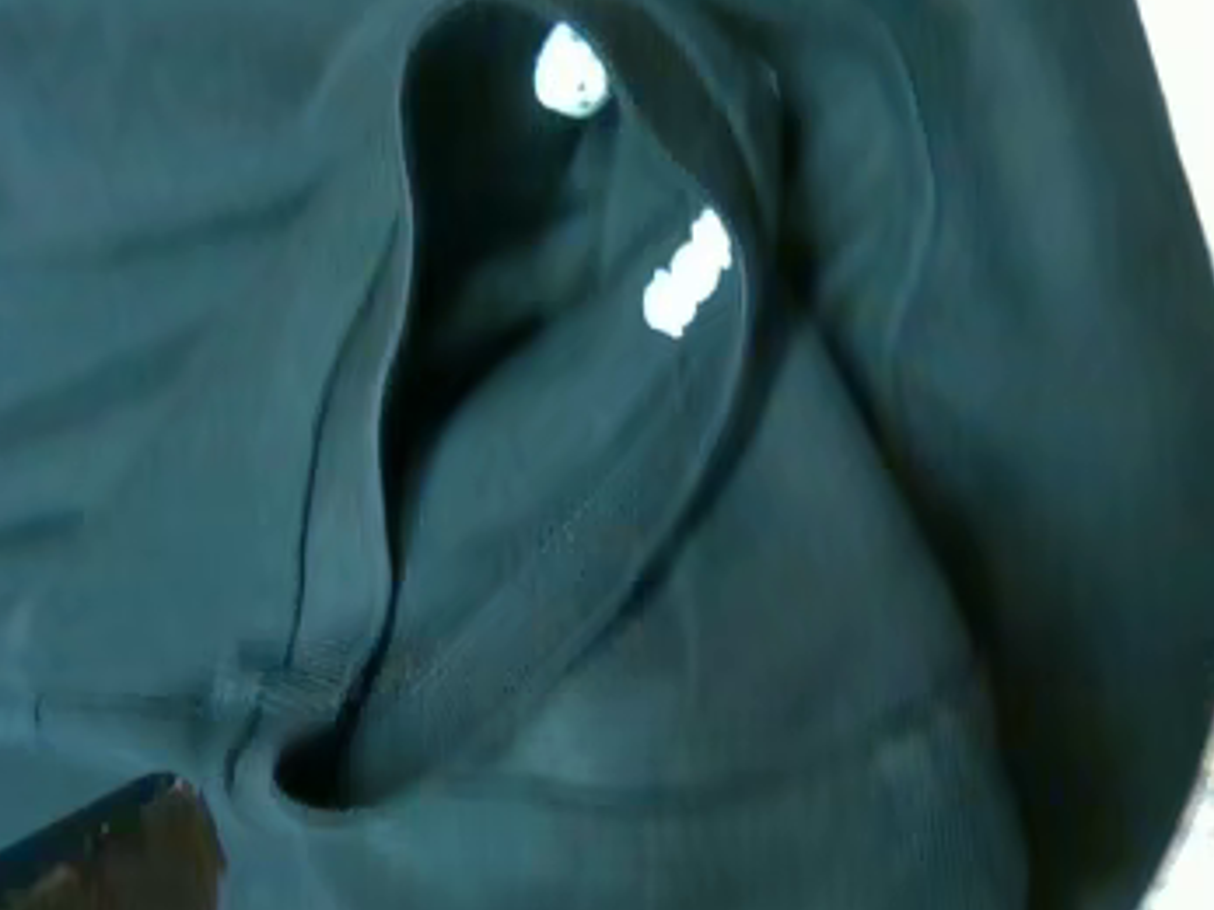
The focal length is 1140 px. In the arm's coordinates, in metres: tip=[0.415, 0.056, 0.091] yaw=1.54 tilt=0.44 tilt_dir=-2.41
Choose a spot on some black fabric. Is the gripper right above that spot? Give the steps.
Black fabric: pixel (666, 656)
Where the gripper would land: (888, 627)
Error right in the image ≈ -0.029 m
Error up in the image ≈ -0.005 m
Image right, in the arm's axes = (cos(yaw), sin(yaw)) = (cos(1.54), sin(1.54)) = (0.031, 1.000)
Image up, in the arm's axes = (-sin(yaw), cos(yaw)) = (-1.000, 0.031)
Move = error right · image right + error up · image up = -0.029 · (0.031, 1.000) + (-0.005) · (-1.000, 0.031) = (0.004, -0.029) m
Goal = tip + move = (0.415, 0.056) + (0.004, -0.029) = (0.419, 0.027) m
Distance to move = √(0.004² + (-0.029)²) = 0.029 m
Lined up (within 0.02 m)? 0.029 ≥ 0.02, so no
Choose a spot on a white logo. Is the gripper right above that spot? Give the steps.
White logo: pixel (680, 285)
Where the gripper would land: (888, 627)
Error right in the image ≈ -0.030 m
Error up in the image ≈ 0.046 m
Image right, in the arm's axes = (cos(yaw), sin(yaw)) = (cos(1.54), sin(1.54)) = (0.031, 1.000)
Image up, in the arm's axes = (-sin(yaw), cos(yaw)) = (-1.000, 0.031)
Move = error right · image right + error up · image up = -0.030 · (0.031, 1.000) + 0.046 · (-1.000, 0.031) = (-0.047, -0.029) m
Goal = tip + move = (0.415, 0.056) + (-0.047, -0.029) = (0.368, 0.027) m
Distance to move = √((-0.047)² + (-0.029)²) = 0.055 m
Lined up (within 0.02 m)? 0.055 ≥ 0.02, so no
